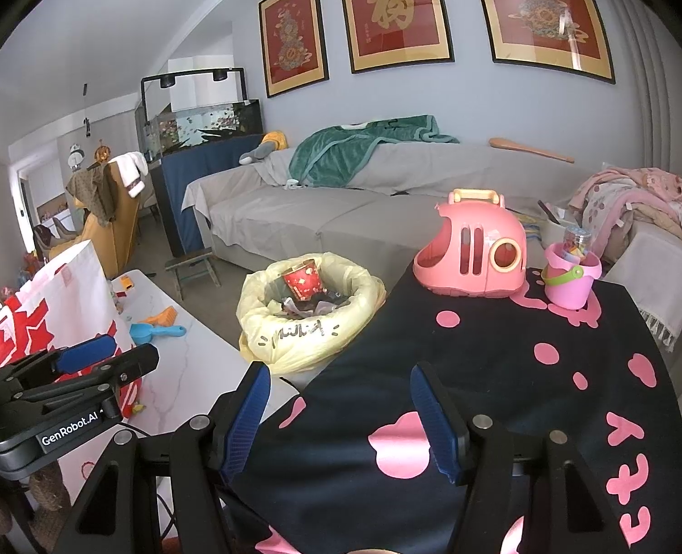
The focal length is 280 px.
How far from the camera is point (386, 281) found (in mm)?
970

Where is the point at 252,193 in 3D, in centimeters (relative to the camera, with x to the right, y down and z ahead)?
(-56.9, -54.1, 169.0)

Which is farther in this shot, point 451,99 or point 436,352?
point 451,99

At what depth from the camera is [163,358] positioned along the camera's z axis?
51.8cm

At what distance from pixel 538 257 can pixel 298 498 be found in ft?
2.639

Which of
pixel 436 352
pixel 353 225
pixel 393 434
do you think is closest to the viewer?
pixel 393 434

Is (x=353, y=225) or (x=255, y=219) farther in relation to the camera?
(x=255, y=219)

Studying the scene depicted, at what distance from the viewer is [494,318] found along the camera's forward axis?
38.7 centimetres

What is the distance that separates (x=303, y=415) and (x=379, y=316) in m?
0.208

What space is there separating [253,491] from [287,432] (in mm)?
80

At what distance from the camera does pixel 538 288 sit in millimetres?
439

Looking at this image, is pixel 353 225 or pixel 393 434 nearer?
pixel 393 434

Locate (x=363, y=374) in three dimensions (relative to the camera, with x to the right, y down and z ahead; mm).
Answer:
(28, 119, 328)

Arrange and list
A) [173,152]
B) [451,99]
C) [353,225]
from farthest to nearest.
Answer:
[173,152] > [451,99] > [353,225]

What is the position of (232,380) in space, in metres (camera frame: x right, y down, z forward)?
(-0.200, 0.187, 0.460)

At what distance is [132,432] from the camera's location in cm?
6.0

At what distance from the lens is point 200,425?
7.1 centimetres

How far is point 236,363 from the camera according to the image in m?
0.499

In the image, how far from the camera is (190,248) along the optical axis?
6.353 feet

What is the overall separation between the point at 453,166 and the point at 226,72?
218.7 centimetres

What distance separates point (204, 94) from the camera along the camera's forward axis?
2514mm

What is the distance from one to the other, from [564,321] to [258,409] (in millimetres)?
467

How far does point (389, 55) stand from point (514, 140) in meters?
0.889
